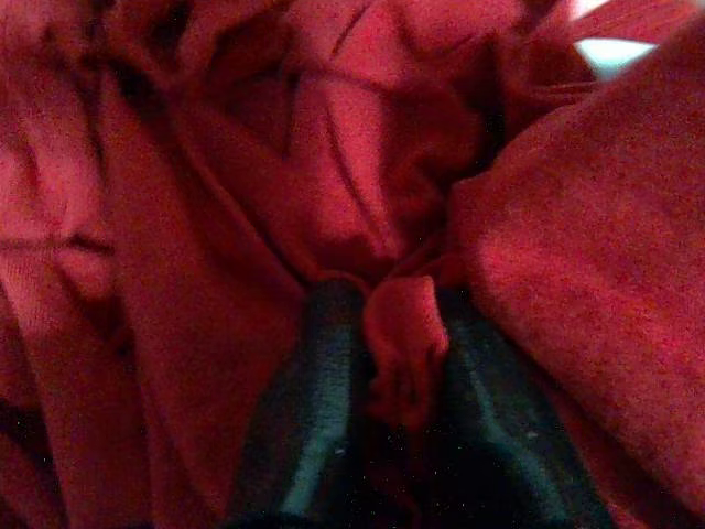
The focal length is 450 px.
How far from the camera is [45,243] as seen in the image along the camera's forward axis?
0.308 feet

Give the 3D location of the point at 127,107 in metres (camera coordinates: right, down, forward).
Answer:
(-0.050, -0.034, 0.097)

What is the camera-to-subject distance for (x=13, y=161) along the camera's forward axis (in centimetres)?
9.4

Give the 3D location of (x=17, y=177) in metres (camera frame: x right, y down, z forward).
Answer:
(-0.072, -0.018, 0.094)

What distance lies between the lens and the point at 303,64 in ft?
0.324

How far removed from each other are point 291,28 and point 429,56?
0.032 m

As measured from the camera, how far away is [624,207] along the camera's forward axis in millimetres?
67

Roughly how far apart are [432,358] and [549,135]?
4.3cm

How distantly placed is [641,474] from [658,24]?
0.102 meters

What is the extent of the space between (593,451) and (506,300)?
26mm

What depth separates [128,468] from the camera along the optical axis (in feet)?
0.267

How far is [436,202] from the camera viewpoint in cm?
9.6

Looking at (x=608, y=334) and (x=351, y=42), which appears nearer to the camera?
(x=608, y=334)

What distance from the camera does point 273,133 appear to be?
10.1 cm

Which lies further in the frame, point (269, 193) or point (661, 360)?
point (269, 193)

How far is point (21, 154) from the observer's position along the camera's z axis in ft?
0.311

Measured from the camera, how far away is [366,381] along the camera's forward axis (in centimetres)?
6.5

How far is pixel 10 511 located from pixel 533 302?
0.332ft

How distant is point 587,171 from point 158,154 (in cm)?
8.4

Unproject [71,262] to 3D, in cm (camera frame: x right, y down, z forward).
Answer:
(-6.0, 0.1, 9.4)

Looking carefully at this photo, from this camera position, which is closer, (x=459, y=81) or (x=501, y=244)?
(x=501, y=244)
